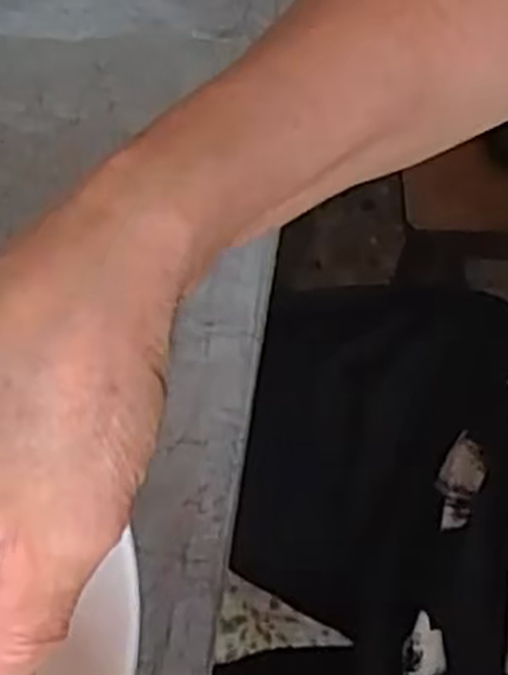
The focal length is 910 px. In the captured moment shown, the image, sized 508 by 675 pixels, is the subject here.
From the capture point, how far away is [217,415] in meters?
0.399

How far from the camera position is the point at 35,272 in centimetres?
20.2

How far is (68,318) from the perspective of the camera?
0.197m

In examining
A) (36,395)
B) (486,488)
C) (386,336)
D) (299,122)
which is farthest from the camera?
(386,336)

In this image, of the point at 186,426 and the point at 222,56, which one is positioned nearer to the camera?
the point at 186,426

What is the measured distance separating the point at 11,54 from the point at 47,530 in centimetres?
35.9

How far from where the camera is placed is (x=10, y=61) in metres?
0.486

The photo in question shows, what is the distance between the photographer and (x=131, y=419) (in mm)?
206

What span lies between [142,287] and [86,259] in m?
0.014

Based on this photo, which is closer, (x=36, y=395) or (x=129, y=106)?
(x=36, y=395)

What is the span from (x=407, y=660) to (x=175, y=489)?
0.120m

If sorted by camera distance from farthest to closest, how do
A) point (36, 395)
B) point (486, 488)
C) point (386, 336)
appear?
1. point (386, 336)
2. point (486, 488)
3. point (36, 395)

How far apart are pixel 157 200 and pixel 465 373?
0.304 meters

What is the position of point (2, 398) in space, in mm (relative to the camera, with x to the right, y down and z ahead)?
(-54, 13, 194)

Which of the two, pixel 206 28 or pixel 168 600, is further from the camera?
pixel 206 28

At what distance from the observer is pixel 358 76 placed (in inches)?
9.86

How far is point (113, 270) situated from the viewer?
7.97 inches

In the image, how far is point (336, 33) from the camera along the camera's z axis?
0.256 metres

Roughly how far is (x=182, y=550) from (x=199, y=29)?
29.5cm

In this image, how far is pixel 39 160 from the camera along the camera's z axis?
1.512 feet

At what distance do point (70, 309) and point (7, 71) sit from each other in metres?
0.331

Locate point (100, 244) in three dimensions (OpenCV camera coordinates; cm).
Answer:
(-3.5, -2.1, 20.4)

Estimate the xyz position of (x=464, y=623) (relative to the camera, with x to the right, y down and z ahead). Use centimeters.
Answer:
(8.4, 11.4, 39.0)
